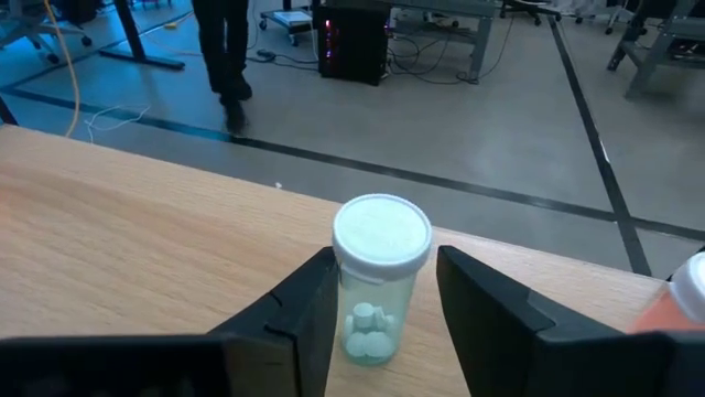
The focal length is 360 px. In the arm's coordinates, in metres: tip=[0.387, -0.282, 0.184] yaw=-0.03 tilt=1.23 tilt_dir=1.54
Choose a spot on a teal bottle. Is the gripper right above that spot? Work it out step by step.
Teal bottle: at (379, 288)
Going straight down, the gripper lands at: (394, 258)
Error right in the picture ~ -0.006 m
Error up in the picture ~ -0.014 m
Picture right, in the arm's axes = (cos(yaw), sin(yaw)) = (cos(-0.03), sin(-0.03)) = (1.000, -0.030)
Picture up, in the arm's axes = (-sin(yaw), cos(yaw)) = (0.030, 1.000)
Move = error right * picture right + error up * picture up = -0.006 * (1.000, -0.030) + (-0.014) * (0.030, 1.000) = (-0.006, -0.014) m
Target = tip + move = (0.387, -0.282) + (-0.006, -0.014) = (0.381, -0.296) m
Distance to move = sqrt((-0.006)**2 + (-0.014)**2) = 0.015 m
Lined up (within 0.02 m)? 0.015 < 0.02, so yes
